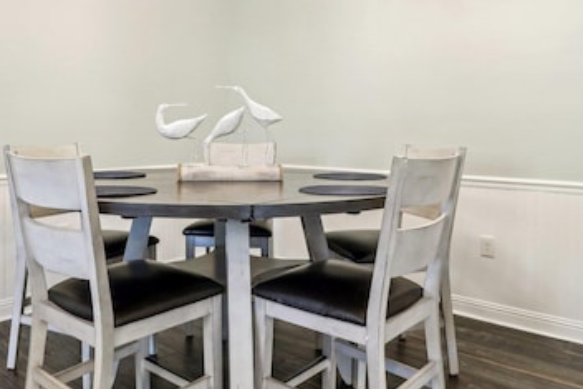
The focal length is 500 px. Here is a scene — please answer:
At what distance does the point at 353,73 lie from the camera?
10.6 ft

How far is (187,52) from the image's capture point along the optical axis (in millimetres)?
3590

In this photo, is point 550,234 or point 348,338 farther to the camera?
point 550,234

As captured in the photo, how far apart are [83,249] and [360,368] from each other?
1.22 metres

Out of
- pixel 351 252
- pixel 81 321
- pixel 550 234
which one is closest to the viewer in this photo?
pixel 81 321

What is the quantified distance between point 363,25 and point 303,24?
480 millimetres

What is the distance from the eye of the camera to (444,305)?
215 centimetres

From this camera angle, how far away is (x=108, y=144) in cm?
316

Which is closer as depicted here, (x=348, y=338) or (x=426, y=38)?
(x=348, y=338)

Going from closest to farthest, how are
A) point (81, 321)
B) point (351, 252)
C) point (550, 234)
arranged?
point (81, 321) < point (351, 252) < point (550, 234)

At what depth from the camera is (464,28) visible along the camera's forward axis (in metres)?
2.79

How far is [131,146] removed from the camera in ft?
10.9

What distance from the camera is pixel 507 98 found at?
2713mm

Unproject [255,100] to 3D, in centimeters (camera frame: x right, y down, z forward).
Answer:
(-28, -74, 377)

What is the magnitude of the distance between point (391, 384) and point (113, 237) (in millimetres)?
1361

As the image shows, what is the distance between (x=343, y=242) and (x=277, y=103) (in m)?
1.67

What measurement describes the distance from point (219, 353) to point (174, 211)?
21.0 inches

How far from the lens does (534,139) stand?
2.66 metres

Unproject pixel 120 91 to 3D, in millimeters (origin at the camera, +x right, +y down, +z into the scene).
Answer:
(-1149, -692, 3191)

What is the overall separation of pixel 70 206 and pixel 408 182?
0.91 meters

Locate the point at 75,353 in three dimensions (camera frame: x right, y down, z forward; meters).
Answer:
(-1.01, 0.73, 2.35)

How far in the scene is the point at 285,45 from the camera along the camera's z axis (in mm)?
3538

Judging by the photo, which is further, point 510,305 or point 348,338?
point 510,305
